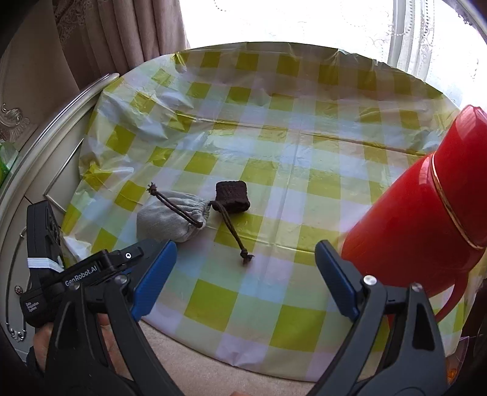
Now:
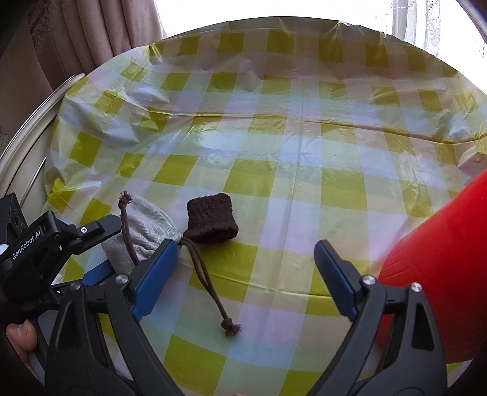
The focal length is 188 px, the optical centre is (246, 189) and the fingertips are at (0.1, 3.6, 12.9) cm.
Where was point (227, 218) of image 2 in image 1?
[244, 196]
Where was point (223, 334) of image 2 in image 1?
[240, 264]
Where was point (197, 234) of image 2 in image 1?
[223, 204]
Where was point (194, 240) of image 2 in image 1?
[223, 206]
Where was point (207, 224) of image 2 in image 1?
[231, 198]
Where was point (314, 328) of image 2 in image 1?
[299, 272]
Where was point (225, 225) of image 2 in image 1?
[243, 200]
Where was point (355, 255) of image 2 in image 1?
[328, 227]
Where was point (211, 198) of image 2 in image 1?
[234, 183]
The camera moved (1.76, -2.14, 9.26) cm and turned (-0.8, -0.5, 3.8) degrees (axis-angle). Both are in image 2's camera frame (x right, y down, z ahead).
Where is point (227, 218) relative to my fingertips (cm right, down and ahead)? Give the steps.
Match in image 1: (244, 196)
Lens distortion: small
Corrected for the turn = (244, 196) rotated by (0.8, 0.5, -3.8) degrees = (246, 193)
Parallax in y = 193 − 218 = -25 px
Pixels from centre = 193 − 189 = 4 px
Depth = (focal length × move down − pixels from centre × move ahead) / parallax = (188 × (-2.14) − 4 × 9.26) / (-25) = (-402.32 − 37.04) / (-25) = -439.36 / (-25) = 17.6 cm
Right of the camera = (x − centre x) × depth / focal length = (227 − 246) × 17.6 / 188 = -1.8 cm
Down from the camera = (y − centre y) × depth / focal length = (218 − 189) × 17.6 / 188 = 2.7 cm
Offset = (right, down, depth) − fingertips = (-1.8, 2.7, 17.6) − (0.1, 3.6, 12.9) = (-1.9, -0.9, 4.7) cm
Between the fingers? no
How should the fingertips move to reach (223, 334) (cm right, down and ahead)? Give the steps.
Match in image 1: (240, 264)
Lens distortion: too large to triangulate
Estimated depth ≈ 12.6 cm
Right of the camera ≈ -2.0 cm
Down from the camera ≈ 12.6 cm
Offset = (right, down, depth) − fingertips = (-2.0, 12.6, 12.6) − (0.1, 3.6, 12.9) = (-2.1, 9.0, -0.3) cm
Between the fingers? no
